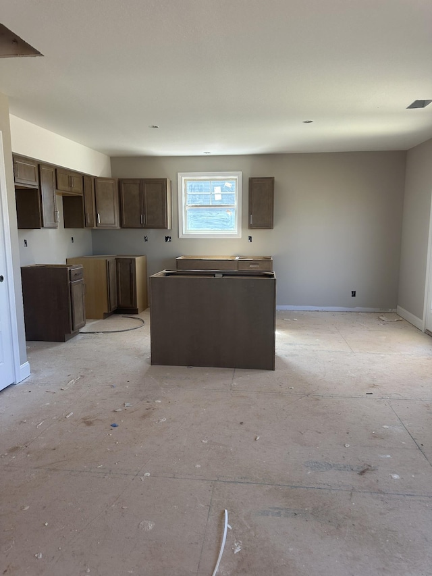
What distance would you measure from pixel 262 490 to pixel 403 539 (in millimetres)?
675

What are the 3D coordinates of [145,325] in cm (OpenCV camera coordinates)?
(-103, 54, 564)

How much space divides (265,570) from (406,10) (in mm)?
2848

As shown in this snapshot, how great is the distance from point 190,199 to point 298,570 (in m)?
5.75

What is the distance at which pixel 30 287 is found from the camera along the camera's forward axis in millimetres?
4727

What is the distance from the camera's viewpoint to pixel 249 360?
3.81 meters

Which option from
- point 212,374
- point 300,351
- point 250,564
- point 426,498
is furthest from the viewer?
point 300,351

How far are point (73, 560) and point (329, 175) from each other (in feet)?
19.5

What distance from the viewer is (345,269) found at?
635 cm

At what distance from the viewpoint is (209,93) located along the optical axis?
11.2ft

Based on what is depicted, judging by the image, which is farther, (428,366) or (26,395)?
(428,366)

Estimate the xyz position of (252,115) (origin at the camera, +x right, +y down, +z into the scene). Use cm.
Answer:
(39, -183, 412)

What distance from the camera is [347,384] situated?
346cm

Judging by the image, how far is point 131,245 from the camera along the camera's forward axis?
22.2 ft

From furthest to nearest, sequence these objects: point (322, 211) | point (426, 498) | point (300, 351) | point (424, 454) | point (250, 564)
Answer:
point (322, 211) → point (300, 351) → point (424, 454) → point (426, 498) → point (250, 564)

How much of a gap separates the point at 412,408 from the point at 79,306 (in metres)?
3.91

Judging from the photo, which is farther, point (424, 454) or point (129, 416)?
point (129, 416)

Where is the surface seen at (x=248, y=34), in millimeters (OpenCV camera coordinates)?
(197, -1562, 2379)

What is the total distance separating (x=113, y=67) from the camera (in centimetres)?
286

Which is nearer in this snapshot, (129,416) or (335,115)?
(129,416)

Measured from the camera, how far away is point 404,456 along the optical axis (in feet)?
7.74

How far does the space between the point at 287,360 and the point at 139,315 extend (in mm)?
2968

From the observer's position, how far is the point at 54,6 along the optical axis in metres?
2.08
